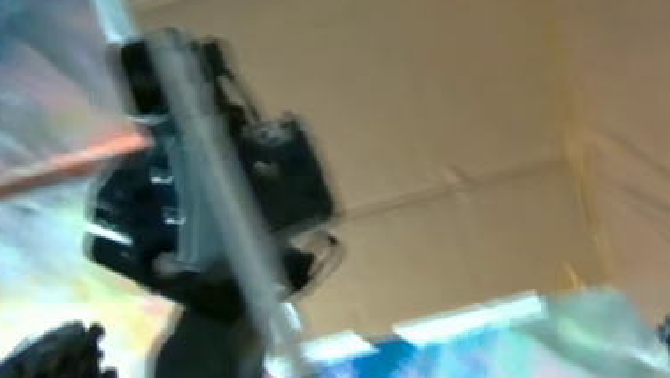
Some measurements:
How much distance separates the camera from the spot at (114,102), in cm? Number only.
=> 81.7
Can you tell if the spot at (217,368) is more than 80 cm away from the camera? Yes or no?
=> no
From this vantage point, how far off is the spot at (647,210), in cm? Number only.
=> 59.6
Please tell me whether the spot at (94,316) or the spot at (621,183) is farther from the camera.
=> spot at (94,316)
